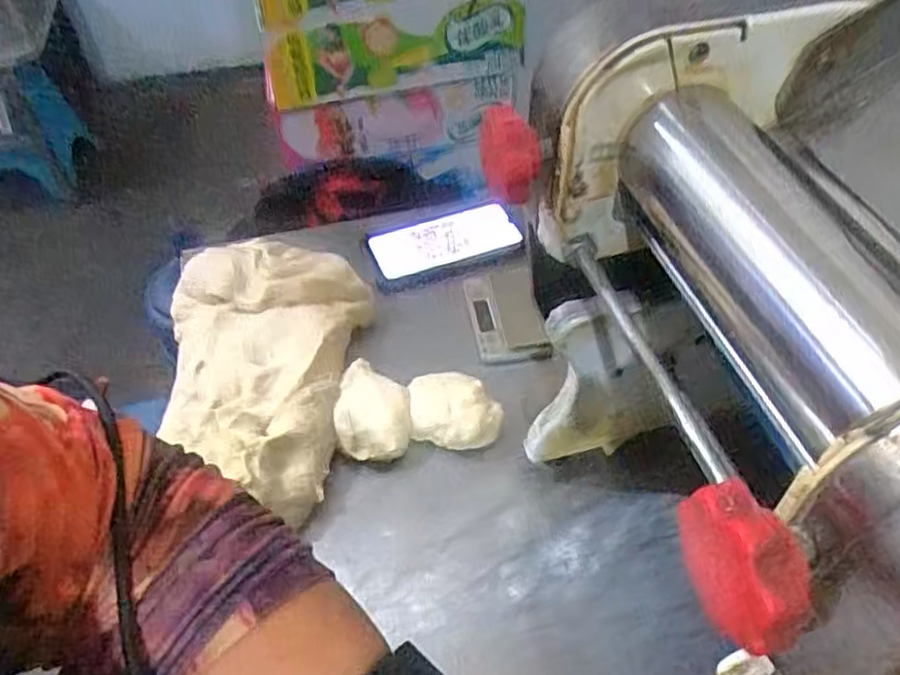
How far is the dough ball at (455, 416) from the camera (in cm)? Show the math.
Edges: (409, 411), (504, 411)
True span ≈ 8.1 cm
Apparent span = 504 - 409 = 95 px
Focal length ≈ 700 px
Depth = focal length × true span / apparent span = 700 × 8.1 / 95 = 59.7 cm
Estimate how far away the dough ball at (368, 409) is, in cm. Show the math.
Edges: (361, 358), (361, 461)
True span ≈ 8.7 cm
Apparent span = 461 - 358 = 103 px
Depth = focal length × true span / apparent span = 700 × 8.7 / 103 = 59.1 cm
